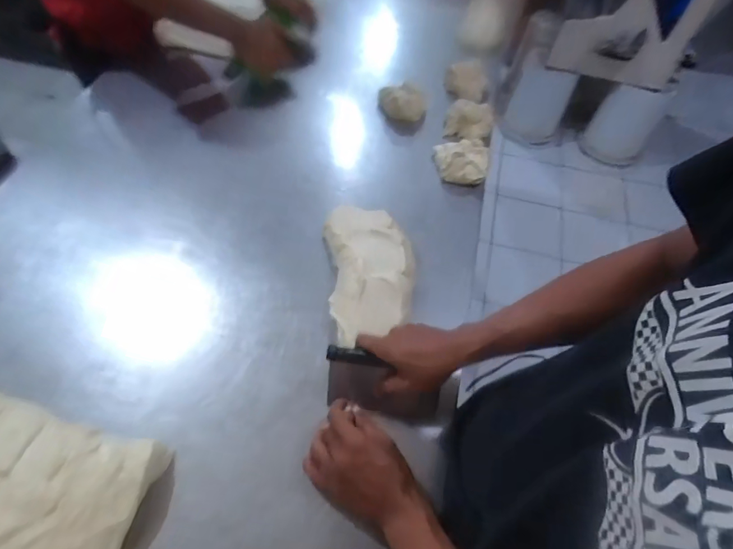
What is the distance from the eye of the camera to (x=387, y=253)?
67.8 centimetres

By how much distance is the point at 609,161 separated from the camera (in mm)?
2316

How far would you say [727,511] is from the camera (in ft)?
0.64

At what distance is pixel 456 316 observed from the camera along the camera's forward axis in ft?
3.15

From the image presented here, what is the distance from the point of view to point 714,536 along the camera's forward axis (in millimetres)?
194

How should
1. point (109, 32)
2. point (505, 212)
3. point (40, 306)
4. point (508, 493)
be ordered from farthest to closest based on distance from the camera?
point (505, 212) → point (109, 32) → point (40, 306) → point (508, 493)

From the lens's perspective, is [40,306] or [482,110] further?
[482,110]

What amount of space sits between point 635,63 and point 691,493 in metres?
2.34

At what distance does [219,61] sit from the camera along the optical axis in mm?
1089

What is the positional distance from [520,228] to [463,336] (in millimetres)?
1656

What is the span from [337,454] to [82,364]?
0.40 m

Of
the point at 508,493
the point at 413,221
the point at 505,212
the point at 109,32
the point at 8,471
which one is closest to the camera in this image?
the point at 508,493

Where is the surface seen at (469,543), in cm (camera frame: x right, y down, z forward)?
(9.2, 24.0, 38.6)

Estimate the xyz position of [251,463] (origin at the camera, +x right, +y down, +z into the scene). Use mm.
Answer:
(-149, 246, 563)

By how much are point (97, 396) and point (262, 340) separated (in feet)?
0.75

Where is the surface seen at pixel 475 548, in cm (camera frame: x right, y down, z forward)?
(9.4, 23.7, 37.4)

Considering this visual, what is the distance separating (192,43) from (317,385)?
2.932 feet

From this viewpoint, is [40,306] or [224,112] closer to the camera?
[40,306]

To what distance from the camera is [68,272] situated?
2.284 feet

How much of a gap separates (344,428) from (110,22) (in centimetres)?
106.1

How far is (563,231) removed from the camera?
2060 mm

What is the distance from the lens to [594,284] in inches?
18.73
